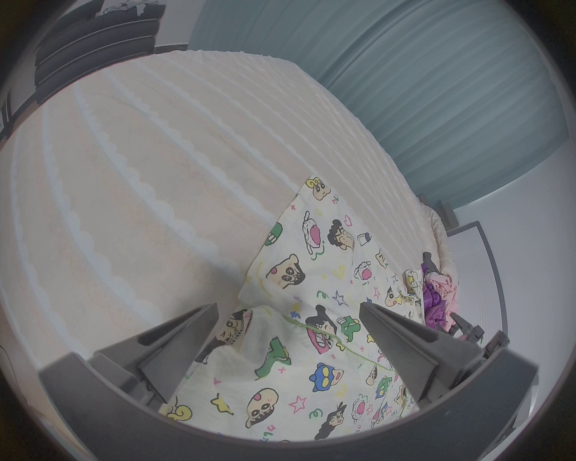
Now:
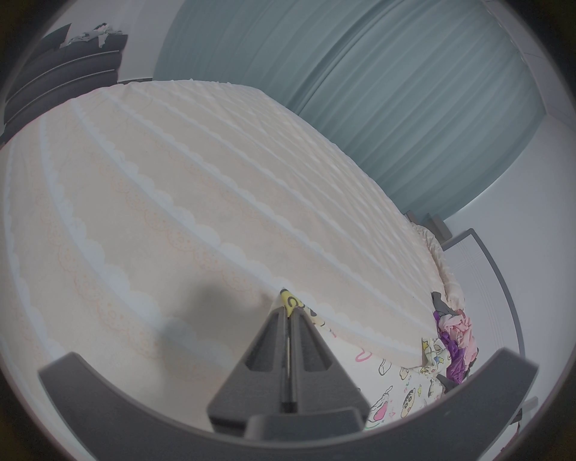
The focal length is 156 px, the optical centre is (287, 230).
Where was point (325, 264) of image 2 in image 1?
[335, 173]
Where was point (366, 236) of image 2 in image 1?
[367, 178]
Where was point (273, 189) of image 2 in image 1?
[308, 131]
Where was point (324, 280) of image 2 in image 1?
[333, 178]
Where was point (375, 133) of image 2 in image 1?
[397, 114]
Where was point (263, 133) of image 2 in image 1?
[301, 100]
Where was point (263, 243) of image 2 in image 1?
[304, 150]
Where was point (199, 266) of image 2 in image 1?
[277, 147]
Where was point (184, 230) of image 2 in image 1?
[269, 133]
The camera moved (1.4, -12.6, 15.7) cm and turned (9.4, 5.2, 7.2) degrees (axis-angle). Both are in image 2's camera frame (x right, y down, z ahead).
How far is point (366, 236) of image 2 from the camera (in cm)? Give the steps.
Match in image 1: (367, 178)
Lens distortion: too large to triangulate
Depth ≈ 32.7 cm
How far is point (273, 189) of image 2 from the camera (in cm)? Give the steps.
Match in image 1: (308, 131)
Lens distortion: too large to triangulate
Depth ≈ 22.3 cm
